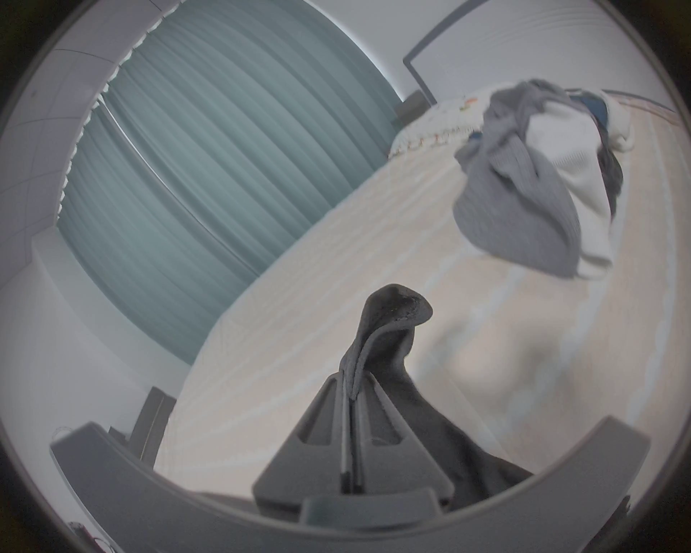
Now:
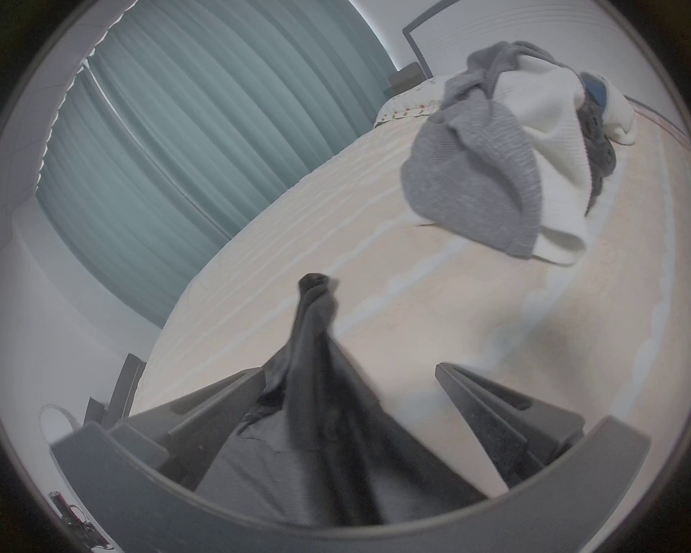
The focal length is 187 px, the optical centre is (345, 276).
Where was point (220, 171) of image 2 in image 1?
[245, 210]
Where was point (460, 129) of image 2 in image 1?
[513, 178]
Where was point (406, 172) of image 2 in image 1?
[459, 211]
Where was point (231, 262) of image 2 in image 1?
[270, 299]
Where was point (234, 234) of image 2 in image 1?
[262, 270]
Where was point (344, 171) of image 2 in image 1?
[377, 206]
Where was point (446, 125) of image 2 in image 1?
[496, 172]
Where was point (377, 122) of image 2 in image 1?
[392, 153]
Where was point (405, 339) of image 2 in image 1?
[496, 356]
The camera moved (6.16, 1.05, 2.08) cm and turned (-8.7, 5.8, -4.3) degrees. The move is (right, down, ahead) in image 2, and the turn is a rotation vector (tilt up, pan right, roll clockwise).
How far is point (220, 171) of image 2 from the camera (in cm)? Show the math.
In image 1: (245, 210)
Lens distortion: too large to triangulate
Depth by eye ≈ 101.9 cm
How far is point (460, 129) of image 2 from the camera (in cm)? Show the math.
In image 1: (513, 178)
Lens distortion: too large to triangulate
Depth by eye ≈ 9.6 cm
